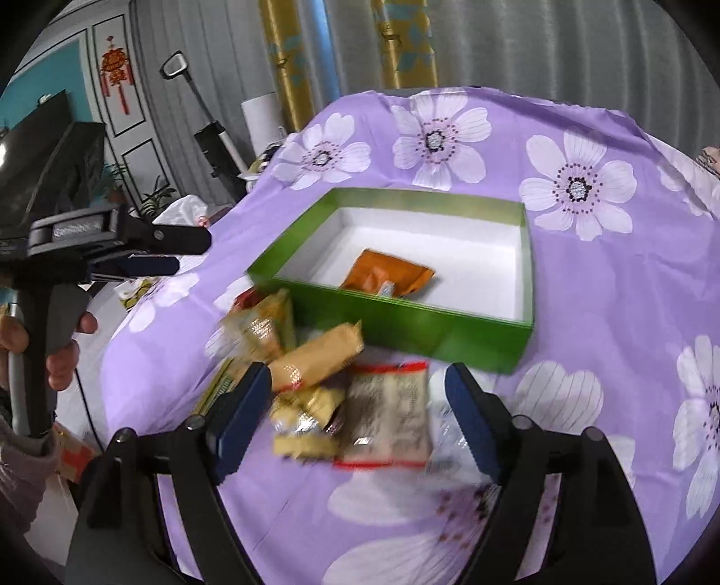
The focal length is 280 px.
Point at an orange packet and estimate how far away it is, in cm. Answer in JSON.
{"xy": [376, 273], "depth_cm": 27.4}
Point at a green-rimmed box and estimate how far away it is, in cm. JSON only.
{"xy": [318, 248], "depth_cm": 37.3}
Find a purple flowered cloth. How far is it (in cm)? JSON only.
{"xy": [443, 141], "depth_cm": 46.7}
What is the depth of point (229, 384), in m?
0.220
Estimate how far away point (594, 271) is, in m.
0.264
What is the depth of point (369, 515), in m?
0.147
